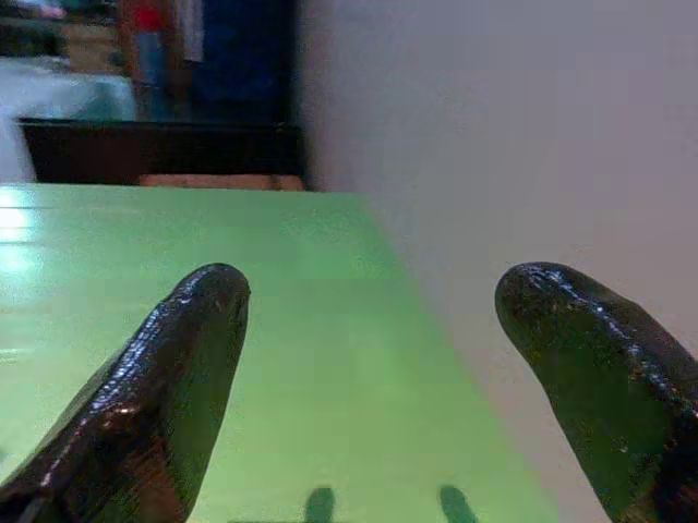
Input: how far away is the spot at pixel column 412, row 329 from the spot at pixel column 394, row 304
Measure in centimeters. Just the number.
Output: 3.5
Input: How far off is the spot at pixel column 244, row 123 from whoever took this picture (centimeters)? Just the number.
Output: 84.5
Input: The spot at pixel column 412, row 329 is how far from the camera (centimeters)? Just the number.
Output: 35.4
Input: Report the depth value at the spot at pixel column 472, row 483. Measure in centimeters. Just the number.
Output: 24.3
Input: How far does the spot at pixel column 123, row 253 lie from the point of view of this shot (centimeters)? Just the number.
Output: 40.0
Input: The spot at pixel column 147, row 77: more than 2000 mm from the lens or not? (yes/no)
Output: No.
